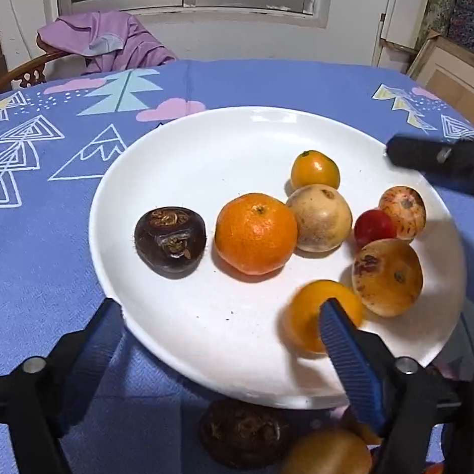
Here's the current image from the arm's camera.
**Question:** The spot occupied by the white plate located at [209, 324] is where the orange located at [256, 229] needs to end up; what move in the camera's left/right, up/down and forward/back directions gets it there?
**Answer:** 2.5 cm left, 5.1 cm down, 0.2 cm back

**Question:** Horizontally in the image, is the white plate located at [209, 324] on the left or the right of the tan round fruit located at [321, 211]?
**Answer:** left

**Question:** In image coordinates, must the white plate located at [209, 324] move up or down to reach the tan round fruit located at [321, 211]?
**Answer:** up

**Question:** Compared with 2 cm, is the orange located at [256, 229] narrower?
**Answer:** no

